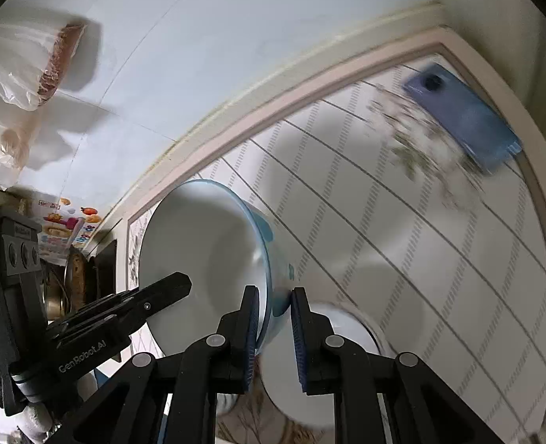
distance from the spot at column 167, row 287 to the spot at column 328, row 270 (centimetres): 17.3
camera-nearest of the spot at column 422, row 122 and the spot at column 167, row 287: spot at column 167, row 287
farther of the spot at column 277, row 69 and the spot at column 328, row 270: spot at column 277, row 69
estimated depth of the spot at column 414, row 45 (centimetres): 23.9
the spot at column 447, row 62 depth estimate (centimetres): 20.9
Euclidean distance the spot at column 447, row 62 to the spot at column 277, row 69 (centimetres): 25.3
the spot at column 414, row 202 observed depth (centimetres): 22.0
